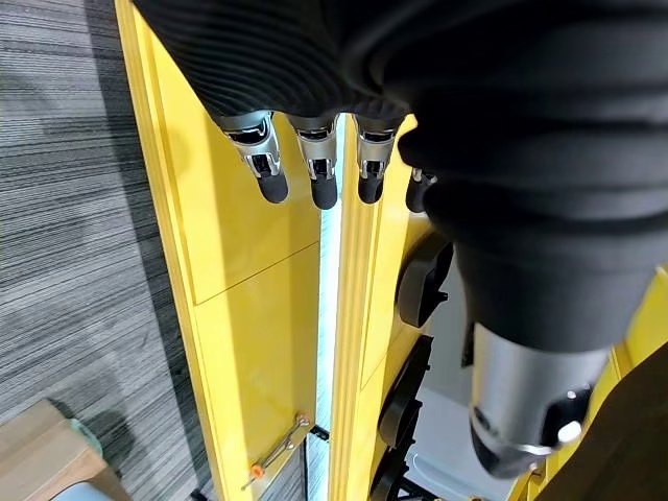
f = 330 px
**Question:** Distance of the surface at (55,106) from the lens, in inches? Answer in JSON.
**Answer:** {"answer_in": 18.8}

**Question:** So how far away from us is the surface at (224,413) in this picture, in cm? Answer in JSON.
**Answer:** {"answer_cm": 72.0}

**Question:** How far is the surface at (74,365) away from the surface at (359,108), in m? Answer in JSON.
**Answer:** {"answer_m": 0.739}

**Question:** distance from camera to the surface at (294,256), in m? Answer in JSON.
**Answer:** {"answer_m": 0.796}

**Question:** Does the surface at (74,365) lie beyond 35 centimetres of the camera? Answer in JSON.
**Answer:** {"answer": true}

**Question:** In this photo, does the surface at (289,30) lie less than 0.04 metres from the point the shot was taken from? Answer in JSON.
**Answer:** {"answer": false}

